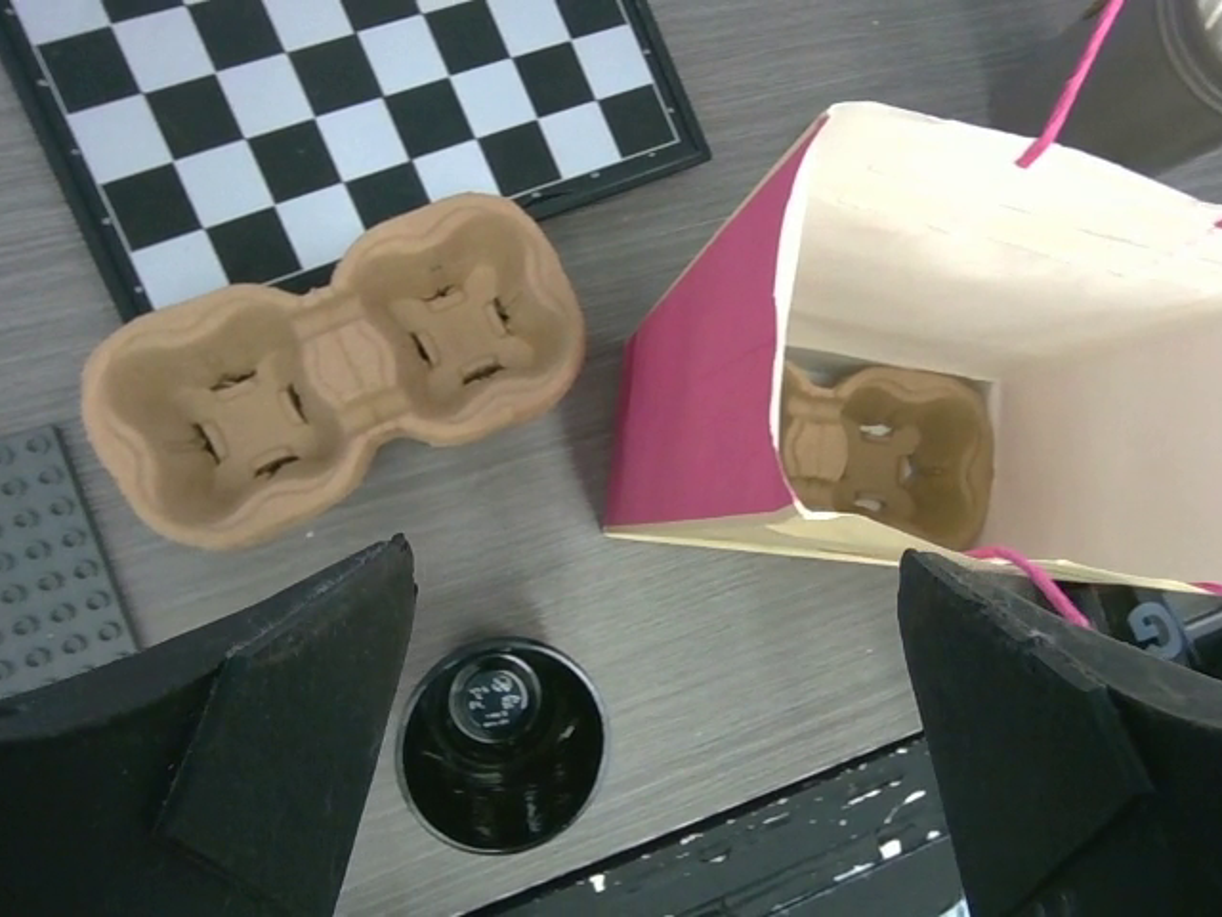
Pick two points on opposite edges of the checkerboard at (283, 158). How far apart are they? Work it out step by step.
True size ≈ 32.8 cm
Edges: (52, 158), (705, 158)
Size in pixels = 705 - 52 = 653 px
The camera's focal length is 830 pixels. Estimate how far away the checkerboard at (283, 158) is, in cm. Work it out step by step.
Depth = focal length * true size / size in pixels = 830 * 32.8 / 653 = 41.7 cm
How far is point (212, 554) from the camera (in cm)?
41.7
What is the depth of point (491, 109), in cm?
44.2
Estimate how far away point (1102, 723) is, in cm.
8.0
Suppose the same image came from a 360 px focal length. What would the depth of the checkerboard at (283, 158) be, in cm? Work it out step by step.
Depth = focal length * true size / size in pixels = 360 * 32.8 / 653 = 18.1 cm
